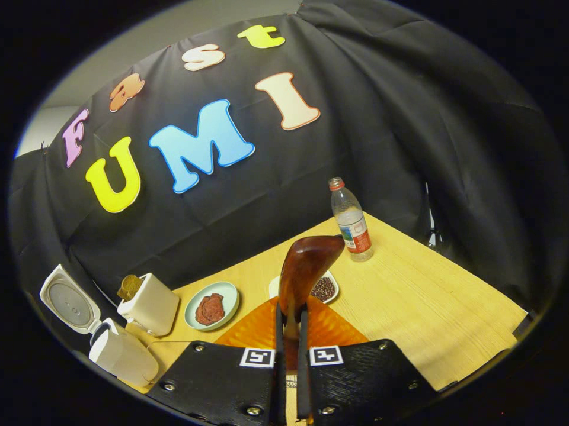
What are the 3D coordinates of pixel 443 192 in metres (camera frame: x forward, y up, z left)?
(0.457, 0.078, -0.518)

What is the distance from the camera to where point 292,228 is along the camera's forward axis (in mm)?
747

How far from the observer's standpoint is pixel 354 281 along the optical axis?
0.358m

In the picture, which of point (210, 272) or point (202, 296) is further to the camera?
point (210, 272)

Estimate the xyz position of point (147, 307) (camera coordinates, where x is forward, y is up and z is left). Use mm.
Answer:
(396, -323, 421)

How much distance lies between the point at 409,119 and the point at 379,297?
59.4 centimetres

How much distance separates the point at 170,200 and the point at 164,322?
0.513 metres

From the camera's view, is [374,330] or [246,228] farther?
[246,228]

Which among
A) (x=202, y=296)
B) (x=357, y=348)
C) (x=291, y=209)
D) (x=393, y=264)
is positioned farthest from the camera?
(x=291, y=209)

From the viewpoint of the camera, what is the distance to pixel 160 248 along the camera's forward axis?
69.9cm

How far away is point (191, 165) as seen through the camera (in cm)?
64.0

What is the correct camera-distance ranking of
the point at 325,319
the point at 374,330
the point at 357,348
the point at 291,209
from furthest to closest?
the point at 291,209 → the point at 374,330 → the point at 325,319 → the point at 357,348

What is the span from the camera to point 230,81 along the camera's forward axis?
1.849ft

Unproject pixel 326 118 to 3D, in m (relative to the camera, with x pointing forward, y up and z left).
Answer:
(0.631, 0.413, -0.159)

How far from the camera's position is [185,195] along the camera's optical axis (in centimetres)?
66.4

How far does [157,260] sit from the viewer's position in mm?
708

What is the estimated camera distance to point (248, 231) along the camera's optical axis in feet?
2.402

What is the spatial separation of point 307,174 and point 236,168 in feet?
0.863

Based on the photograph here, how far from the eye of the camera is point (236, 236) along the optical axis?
0.733 m

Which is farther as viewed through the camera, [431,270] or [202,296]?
[202,296]

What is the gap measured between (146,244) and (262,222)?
553 mm

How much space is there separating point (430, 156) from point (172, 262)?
110.7 cm

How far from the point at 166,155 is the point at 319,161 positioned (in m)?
0.598
